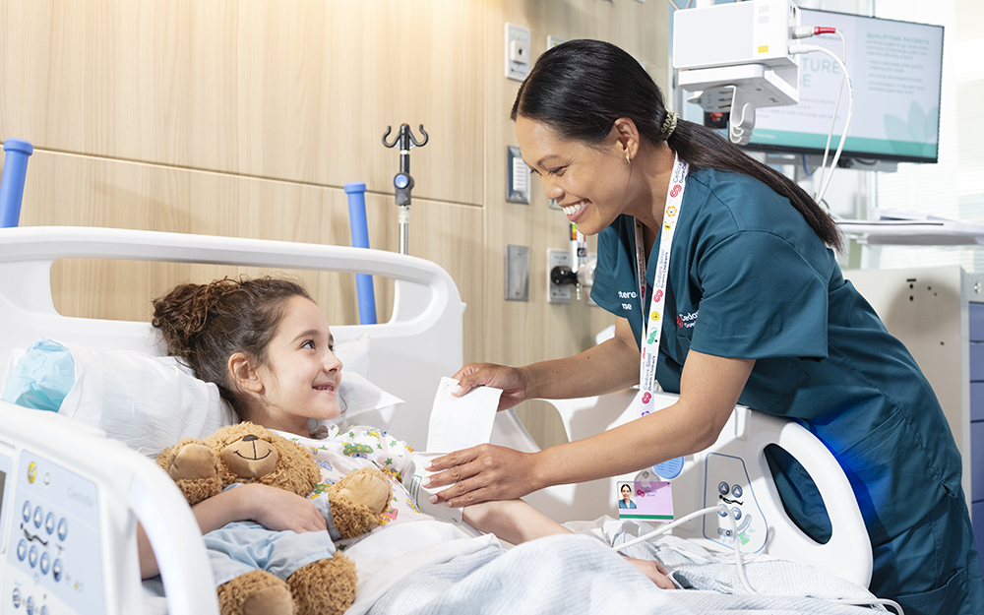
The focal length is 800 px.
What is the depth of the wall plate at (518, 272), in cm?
229.3
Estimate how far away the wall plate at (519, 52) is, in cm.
229.9
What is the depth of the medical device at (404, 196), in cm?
191.5
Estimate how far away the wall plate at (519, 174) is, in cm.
228.9
